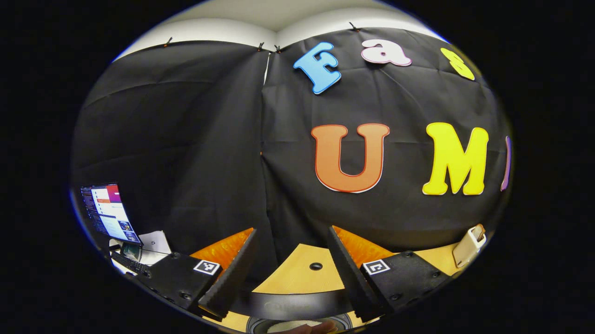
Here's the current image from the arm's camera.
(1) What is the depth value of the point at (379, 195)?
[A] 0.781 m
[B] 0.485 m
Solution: [B]
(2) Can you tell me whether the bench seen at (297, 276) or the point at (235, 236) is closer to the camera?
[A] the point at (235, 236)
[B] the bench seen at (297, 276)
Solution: [A]
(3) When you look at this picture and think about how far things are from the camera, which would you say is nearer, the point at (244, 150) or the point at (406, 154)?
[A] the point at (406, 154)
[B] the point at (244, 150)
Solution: [A]
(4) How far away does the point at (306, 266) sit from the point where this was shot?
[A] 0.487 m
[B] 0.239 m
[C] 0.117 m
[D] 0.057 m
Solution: [A]
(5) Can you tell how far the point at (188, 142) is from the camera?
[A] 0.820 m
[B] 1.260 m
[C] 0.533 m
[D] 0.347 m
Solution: [C]
